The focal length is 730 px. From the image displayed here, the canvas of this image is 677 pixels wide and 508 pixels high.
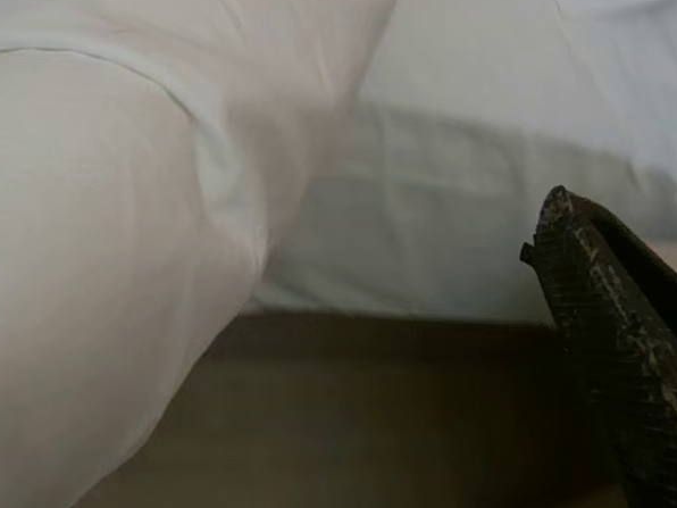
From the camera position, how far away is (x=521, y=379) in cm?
103.1

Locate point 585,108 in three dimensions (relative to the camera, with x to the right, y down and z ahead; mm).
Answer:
(166, -100, 520)

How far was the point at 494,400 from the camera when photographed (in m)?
1.01

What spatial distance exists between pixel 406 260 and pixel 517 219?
0.09 meters

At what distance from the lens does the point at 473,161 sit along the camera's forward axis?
20.00 inches

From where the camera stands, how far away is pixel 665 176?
0.56 metres

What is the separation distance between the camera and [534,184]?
542 mm

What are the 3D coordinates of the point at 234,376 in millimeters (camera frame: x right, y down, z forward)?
(-131, 150, 890)

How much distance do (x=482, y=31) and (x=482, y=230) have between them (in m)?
0.15

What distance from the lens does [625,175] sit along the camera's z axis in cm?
54.8

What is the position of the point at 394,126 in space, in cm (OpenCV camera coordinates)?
(3.3, -8.0, 46.6)

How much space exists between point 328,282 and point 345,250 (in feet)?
0.13

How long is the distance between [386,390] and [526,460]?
20.8 centimetres

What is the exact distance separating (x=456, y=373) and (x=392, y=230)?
0.51 metres

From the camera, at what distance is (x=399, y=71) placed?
1.513 feet

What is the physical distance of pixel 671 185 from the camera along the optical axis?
0.56 metres

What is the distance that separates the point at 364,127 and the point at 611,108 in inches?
7.37

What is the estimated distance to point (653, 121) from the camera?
54.2 centimetres
